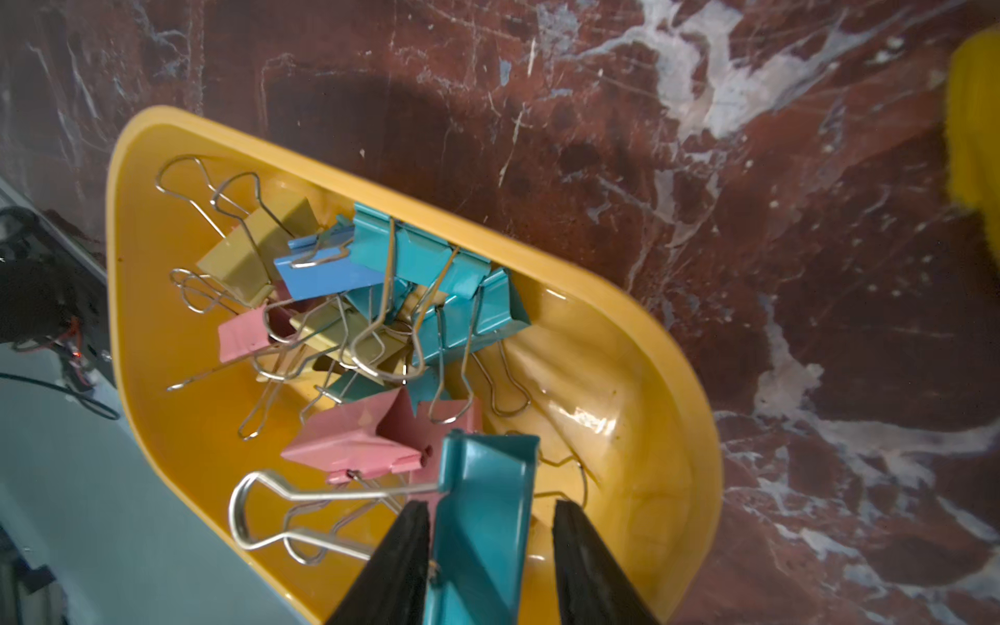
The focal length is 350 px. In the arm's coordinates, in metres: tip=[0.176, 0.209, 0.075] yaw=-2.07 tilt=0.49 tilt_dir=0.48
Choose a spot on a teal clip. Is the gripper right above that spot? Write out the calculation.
Teal clip: pixel (486, 540)
Spot straight below the gripper: (490, 514)
Offset right in the picture ≈ 0.003 m
Offset up in the picture ≈ 0.003 m
Picture right, in the arm's axes = (cos(yaw), sin(yaw)) = (cos(-2.07), sin(-2.07)) = (-0.479, -0.878)
Picture up, in the arm's axes = (-sin(yaw), cos(yaw)) = (0.878, -0.479)
Move = offset right × picture right + offset up × picture up = 0.003 × (-0.479, -0.878) + 0.003 × (0.878, -0.479) = (0.001, -0.004) m
New position = tip + move = (0.176, 0.209) + (0.001, -0.004) = (0.177, 0.205) m
Distance to move = √(0.001² + (-0.004)²) = 0.004 m
Lined up (within 0.02 m)? 0.004 < 0.02, so yes
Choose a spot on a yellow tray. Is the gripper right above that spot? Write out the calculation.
Yellow tray: pixel (151, 303)
Spot straight below the gripper: (490, 514)
Offset right in the picture ≈ -0.188 m
Offset up in the picture ≈ 0.038 m
Picture right, in the arm's axes = (cos(yaw), sin(yaw)) = (cos(-2.07), sin(-2.07)) = (-0.479, -0.878)
Picture up, in the arm's axes = (-sin(yaw), cos(yaw)) = (0.878, -0.479)
Move = offset right × picture right + offset up × picture up = -0.188 × (-0.479, -0.878) + 0.038 × (0.878, -0.479) = (0.123, 0.147) m
New position = tip + move = (0.176, 0.209) + (0.123, 0.147) = (0.299, 0.356) m
Distance to move = √(0.123² + 0.147²) = 0.192 m
Lined up (within 0.02 m)? 0.192 ≥ 0.02, so no
